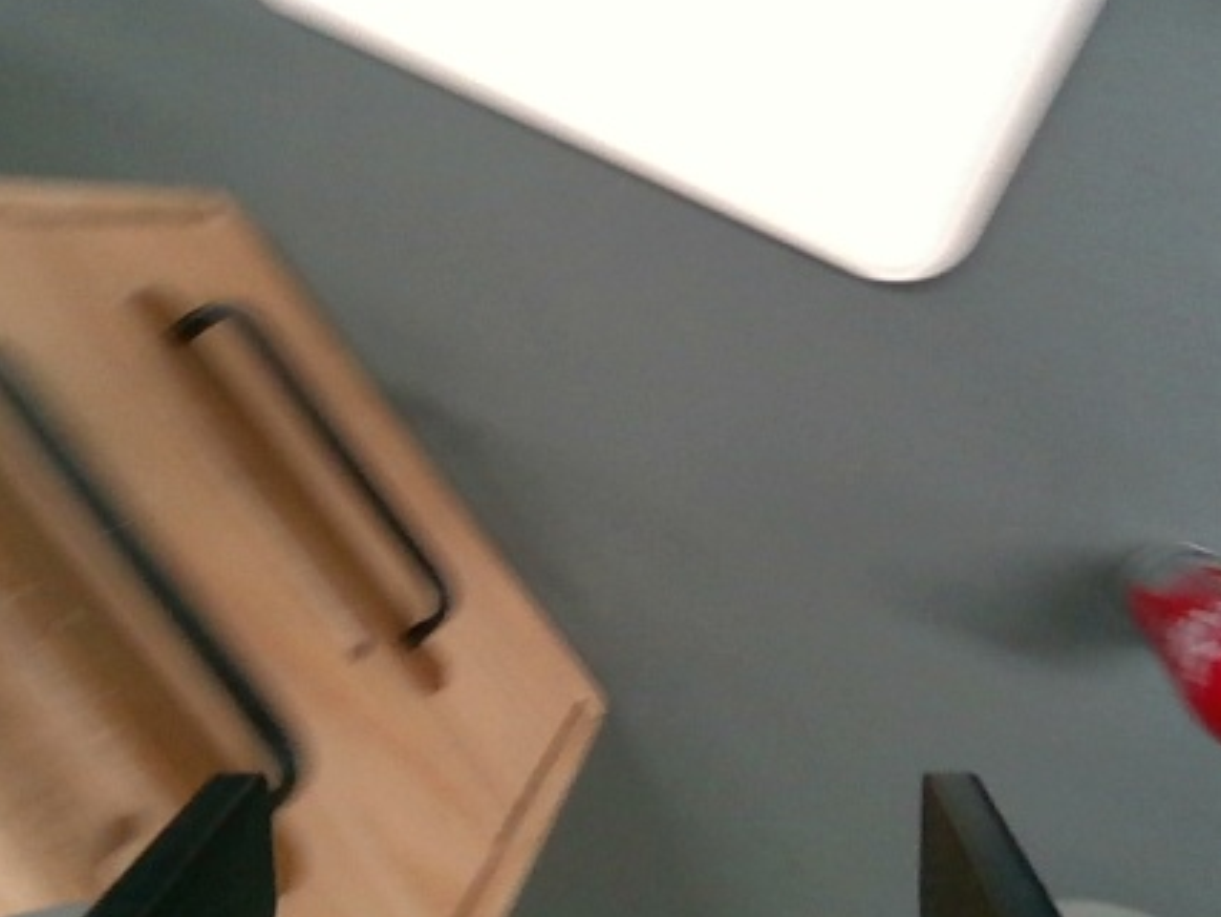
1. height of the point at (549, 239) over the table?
0.0 inches.
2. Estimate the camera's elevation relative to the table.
21.8 inches.
